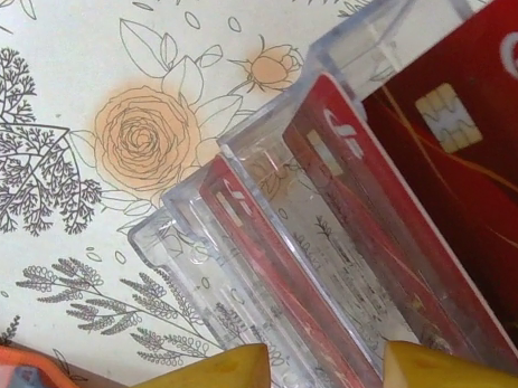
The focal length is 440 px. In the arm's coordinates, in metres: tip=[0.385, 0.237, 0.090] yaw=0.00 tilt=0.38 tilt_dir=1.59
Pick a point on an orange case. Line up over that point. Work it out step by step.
Orange case: pixel (6, 377)
Spot straight below the gripper: (326, 278)
Offset right in the picture ≈ -0.125 m
Offset up in the picture ≈ -0.036 m
Picture right, in the arm's axes = (cos(yaw), sin(yaw)) = (cos(0.00), sin(0.00)) = (1.000, 0.000)
Picture up, in the arm's axes = (-sin(yaw), cos(yaw)) = (0.000, 1.000)
Move = offset right × picture right + offset up × picture up = -0.125 × (1.000, 0.000) + (-0.036) × (0.000, 1.000) = (-0.125, -0.036) m
Target = tip + move = (0.385, 0.237) + (-0.125, -0.036) = (0.260, 0.201) m
Length of the move = √((-0.125)² + (-0.036)²) = 0.130 m
Already lined up (within 0.02 m)? 0.130 ≥ 0.02, so no
